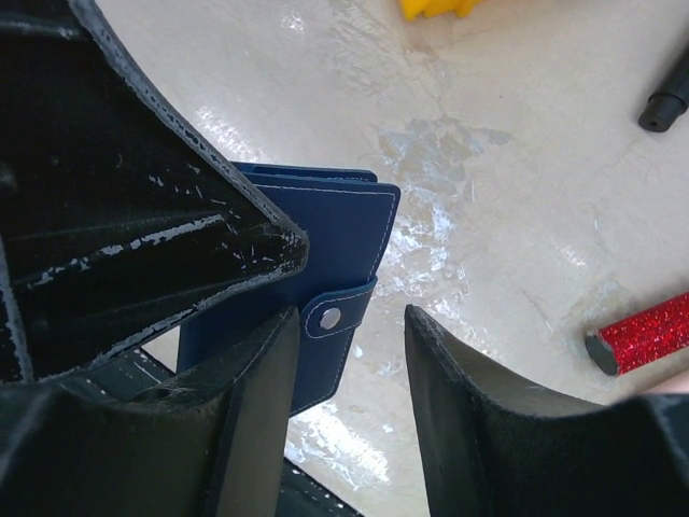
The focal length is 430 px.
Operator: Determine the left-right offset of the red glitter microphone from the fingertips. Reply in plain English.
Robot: Laterally, the red glitter microphone lies away from the gripper tips by 24.4 cm to the right.
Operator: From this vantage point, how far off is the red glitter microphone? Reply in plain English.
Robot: The depth of the red glitter microphone is 33.7 cm.
